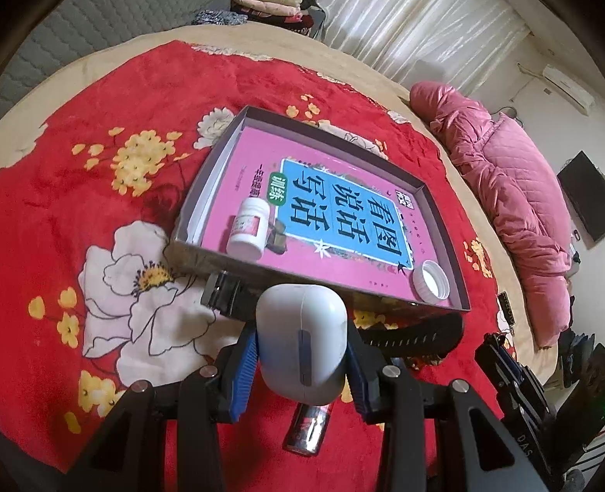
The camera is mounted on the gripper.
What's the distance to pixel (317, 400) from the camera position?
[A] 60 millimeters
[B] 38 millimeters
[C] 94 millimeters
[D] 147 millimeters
[C]
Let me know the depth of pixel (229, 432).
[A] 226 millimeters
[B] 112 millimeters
[B]
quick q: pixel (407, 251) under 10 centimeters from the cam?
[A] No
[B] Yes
[A]
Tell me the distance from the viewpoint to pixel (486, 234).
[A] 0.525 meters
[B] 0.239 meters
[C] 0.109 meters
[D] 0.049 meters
[A]
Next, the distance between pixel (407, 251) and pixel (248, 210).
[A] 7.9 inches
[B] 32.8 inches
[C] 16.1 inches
[A]
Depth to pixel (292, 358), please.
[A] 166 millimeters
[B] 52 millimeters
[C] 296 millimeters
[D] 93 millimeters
[D]
